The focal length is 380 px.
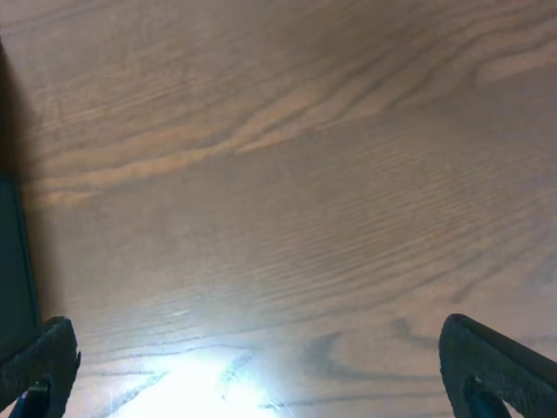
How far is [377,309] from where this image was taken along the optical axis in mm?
330

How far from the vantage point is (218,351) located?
0.34 m

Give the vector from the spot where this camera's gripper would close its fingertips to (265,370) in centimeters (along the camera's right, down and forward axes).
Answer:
(-0.5, 10.8, 23.7)

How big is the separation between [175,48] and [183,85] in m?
0.04

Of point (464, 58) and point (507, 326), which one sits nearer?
point (507, 326)

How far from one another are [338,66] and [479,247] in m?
0.20

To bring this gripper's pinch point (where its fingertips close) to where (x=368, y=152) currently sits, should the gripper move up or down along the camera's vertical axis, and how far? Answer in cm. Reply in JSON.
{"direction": "up", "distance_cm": 8.5}

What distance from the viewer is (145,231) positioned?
0.35 meters

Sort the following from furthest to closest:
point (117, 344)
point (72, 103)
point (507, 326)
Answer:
point (72, 103), point (117, 344), point (507, 326)

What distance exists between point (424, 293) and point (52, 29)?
452 millimetres

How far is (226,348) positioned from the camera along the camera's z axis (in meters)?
0.34

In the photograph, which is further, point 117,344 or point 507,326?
point 117,344

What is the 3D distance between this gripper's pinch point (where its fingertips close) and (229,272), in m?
0.25

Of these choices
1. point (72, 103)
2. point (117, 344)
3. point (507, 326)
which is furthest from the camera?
point (72, 103)

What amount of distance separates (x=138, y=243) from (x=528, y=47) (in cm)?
39.5

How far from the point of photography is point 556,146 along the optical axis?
33.4 cm

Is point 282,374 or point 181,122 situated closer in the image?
point 282,374

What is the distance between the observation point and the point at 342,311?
332 millimetres

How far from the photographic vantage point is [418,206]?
1.104 ft

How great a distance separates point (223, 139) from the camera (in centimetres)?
35.5

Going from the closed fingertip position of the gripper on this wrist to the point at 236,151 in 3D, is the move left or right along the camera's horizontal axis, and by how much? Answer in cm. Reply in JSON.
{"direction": "left", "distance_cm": 3.4}

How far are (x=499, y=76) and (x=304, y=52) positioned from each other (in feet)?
0.57

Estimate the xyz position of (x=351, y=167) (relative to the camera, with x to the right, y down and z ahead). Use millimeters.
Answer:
(65, -37, 344)

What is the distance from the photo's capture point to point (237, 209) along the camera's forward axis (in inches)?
13.70

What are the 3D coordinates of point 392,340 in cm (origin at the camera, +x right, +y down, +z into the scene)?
(9.7, 11.2, 32.7)

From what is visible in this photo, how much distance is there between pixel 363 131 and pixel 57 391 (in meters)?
0.31

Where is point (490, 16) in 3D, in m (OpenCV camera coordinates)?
(0.190, -0.173, 0.349)
